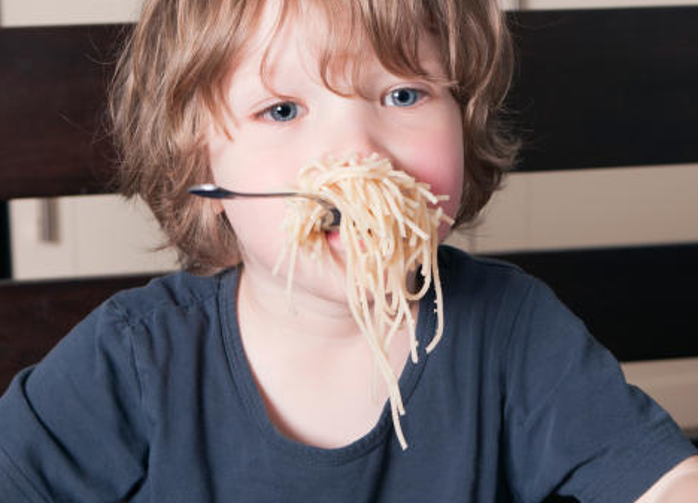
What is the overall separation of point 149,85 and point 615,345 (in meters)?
0.44

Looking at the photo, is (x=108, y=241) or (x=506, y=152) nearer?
(x=506, y=152)

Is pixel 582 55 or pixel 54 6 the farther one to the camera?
pixel 54 6

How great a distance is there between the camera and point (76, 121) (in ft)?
3.52

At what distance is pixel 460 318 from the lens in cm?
102

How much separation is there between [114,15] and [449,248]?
3.66ft

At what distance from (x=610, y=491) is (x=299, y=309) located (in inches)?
9.3

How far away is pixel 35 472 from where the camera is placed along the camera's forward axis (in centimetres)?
92

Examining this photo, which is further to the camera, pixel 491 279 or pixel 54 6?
pixel 54 6

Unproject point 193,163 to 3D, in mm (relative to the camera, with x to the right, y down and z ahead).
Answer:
(-105, -59, 987)

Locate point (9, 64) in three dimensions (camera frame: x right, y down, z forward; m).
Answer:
(-0.24, -0.13, 1.05)

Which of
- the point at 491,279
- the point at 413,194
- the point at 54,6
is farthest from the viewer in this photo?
the point at 54,6

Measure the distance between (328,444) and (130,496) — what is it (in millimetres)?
145

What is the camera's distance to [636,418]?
957 millimetres

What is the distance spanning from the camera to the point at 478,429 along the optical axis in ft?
3.28

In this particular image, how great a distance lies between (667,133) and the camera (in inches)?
46.1

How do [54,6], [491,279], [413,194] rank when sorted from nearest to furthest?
[413,194] → [491,279] → [54,6]

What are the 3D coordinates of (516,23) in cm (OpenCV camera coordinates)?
(13, -17, 113)

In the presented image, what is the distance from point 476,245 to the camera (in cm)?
202

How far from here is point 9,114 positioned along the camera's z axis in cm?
106

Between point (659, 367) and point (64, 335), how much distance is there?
1470 millimetres

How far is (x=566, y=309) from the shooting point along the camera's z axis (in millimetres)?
1035

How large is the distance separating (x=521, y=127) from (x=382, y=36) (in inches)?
10.5
